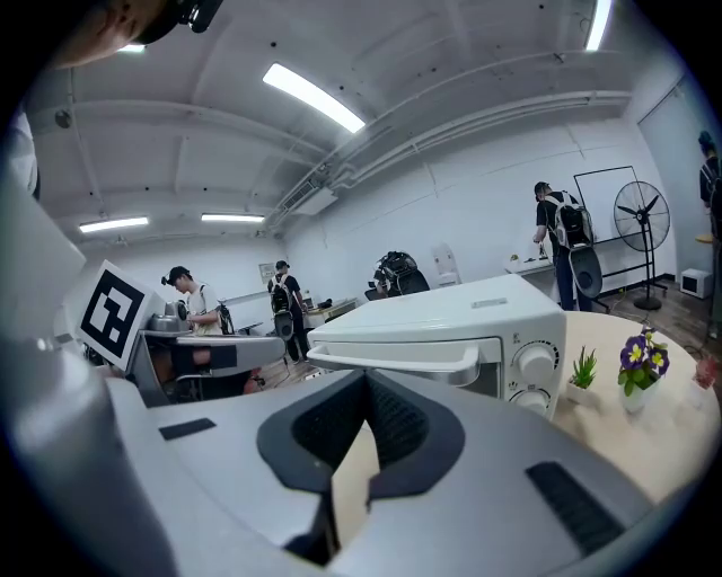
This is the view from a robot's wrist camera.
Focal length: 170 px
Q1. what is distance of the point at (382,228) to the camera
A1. Roughly 3.00m

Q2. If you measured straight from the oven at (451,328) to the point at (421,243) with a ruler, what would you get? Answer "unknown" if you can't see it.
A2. Roughly 2.71m

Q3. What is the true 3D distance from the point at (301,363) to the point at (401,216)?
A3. Roughly 2.99m

